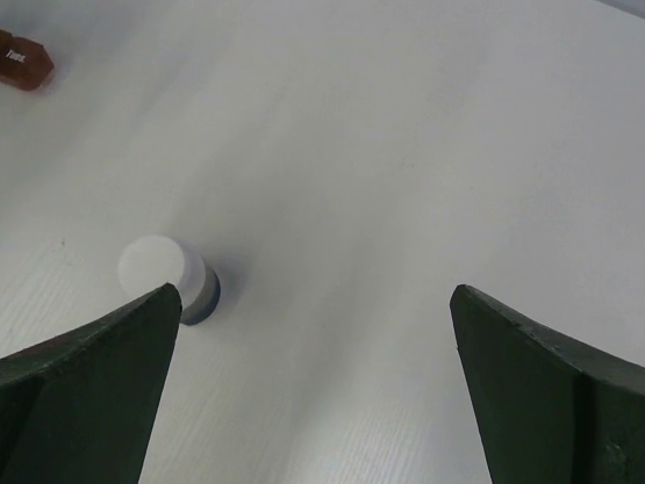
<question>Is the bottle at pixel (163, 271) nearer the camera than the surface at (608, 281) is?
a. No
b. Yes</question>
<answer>b</answer>
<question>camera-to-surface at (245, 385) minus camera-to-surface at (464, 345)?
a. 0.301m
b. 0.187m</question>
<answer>b</answer>
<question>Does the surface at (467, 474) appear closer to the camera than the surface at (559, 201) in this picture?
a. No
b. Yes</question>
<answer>b</answer>
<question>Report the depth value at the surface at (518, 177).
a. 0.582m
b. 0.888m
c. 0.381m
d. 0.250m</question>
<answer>c</answer>
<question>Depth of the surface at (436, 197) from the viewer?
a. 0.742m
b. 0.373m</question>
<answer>b</answer>
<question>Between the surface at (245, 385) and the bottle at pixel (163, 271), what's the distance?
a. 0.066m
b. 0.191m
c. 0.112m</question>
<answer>c</answer>
